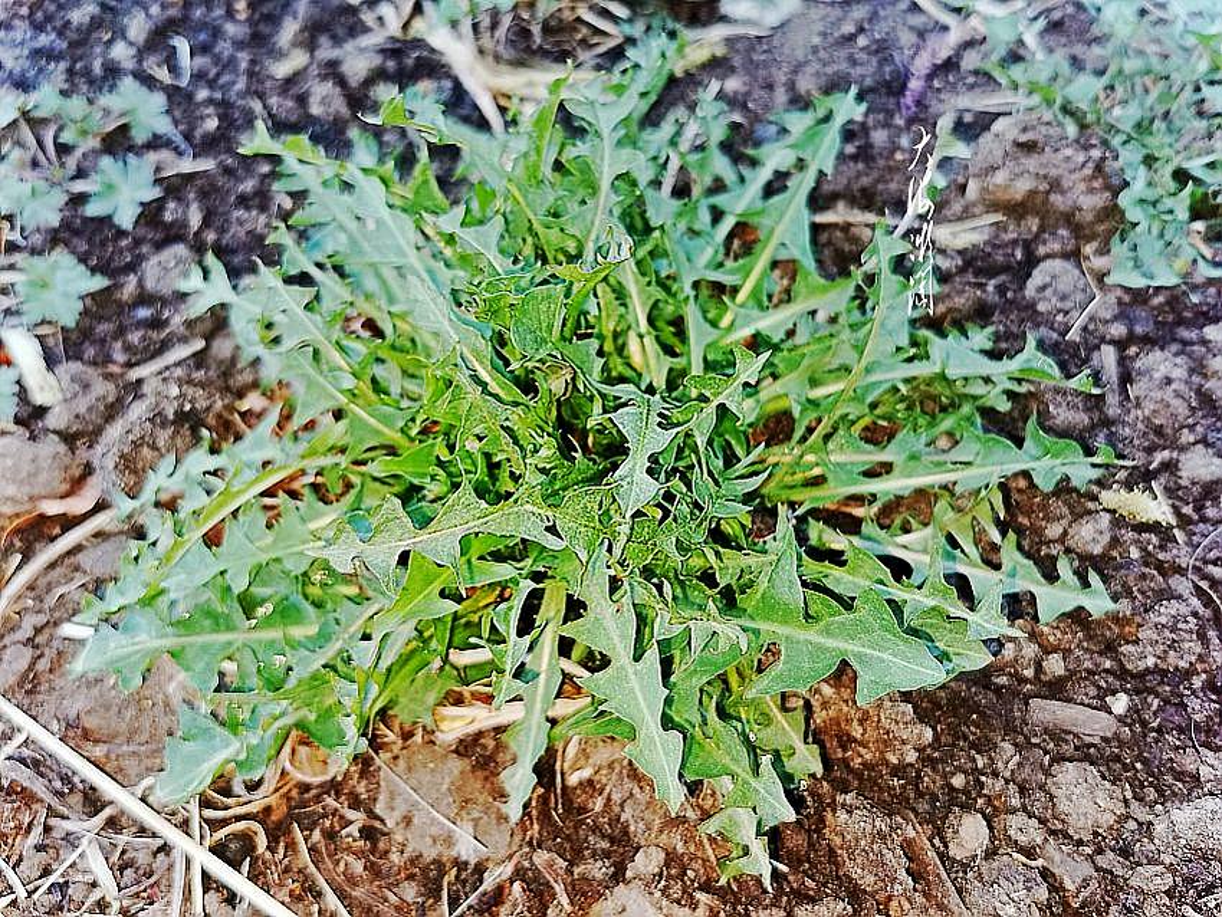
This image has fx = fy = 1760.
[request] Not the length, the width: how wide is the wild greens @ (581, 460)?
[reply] 29.4 centimetres
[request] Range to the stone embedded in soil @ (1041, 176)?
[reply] 63.4 centimetres
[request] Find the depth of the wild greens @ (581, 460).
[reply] 50.4 centimetres
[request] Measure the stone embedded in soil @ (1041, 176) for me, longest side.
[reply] 5.4 centimetres
